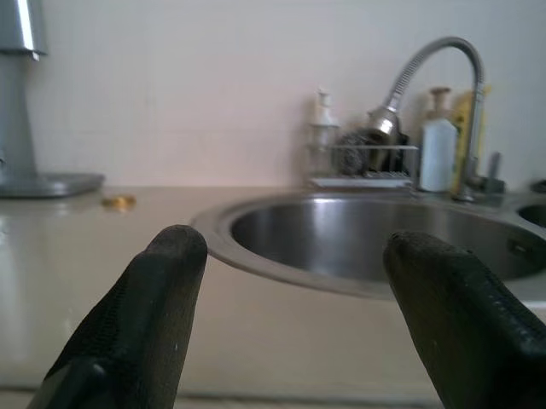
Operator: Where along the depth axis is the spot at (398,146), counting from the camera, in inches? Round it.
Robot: 24 inches.
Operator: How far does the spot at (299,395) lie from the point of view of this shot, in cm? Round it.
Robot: 14 centimeters.
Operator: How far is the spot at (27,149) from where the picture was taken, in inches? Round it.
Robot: 28 inches.
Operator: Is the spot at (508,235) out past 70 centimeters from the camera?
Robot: Nope.
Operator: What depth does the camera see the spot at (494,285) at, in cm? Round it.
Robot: 7 centimeters.
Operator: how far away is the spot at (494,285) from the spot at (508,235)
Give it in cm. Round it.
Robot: 44 centimeters.
